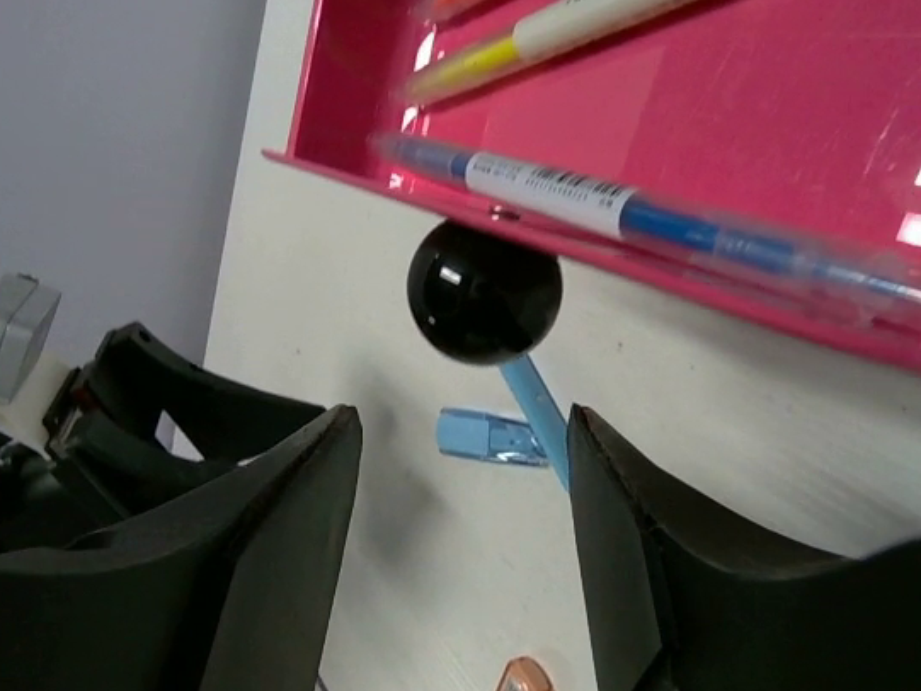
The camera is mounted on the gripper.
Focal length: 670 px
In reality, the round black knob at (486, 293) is thirty millimetres wide.
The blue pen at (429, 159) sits one hundred sixty millimetres from the camera.
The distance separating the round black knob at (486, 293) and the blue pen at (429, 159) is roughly fifty-two millimetres.
